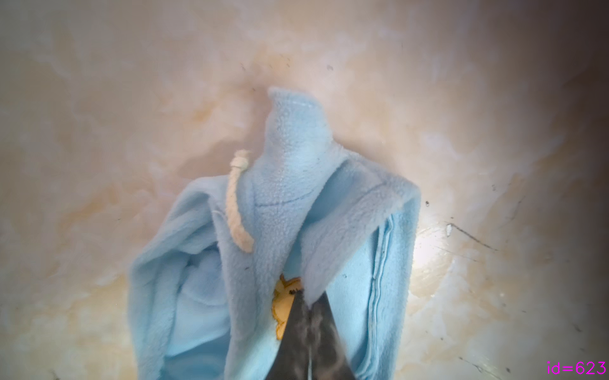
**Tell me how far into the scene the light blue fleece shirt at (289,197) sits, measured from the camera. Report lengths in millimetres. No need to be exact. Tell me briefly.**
Its depth is about 93 mm.

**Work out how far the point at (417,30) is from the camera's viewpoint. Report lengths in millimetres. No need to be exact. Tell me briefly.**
Its depth is about 127 mm.

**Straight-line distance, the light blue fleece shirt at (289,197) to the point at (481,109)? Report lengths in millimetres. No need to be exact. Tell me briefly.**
My estimate is 129 mm.

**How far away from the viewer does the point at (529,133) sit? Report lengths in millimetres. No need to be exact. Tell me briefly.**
130 mm or so.

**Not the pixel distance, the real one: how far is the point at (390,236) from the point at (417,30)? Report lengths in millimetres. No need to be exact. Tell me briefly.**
Best guess: 116 mm.

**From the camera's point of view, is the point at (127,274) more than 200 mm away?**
no

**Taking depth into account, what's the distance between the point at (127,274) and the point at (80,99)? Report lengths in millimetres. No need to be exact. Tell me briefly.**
Approximately 111 mm.

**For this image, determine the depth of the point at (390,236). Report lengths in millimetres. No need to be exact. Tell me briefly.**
I'd say 123 mm.

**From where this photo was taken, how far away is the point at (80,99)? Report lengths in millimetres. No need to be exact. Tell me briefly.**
136 mm.

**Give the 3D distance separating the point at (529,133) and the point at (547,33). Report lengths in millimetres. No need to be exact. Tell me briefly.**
Estimated: 55 mm.

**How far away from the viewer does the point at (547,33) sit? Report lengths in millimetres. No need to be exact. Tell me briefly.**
126 mm.

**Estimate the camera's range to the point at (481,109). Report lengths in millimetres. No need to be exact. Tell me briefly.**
It's about 130 mm away.

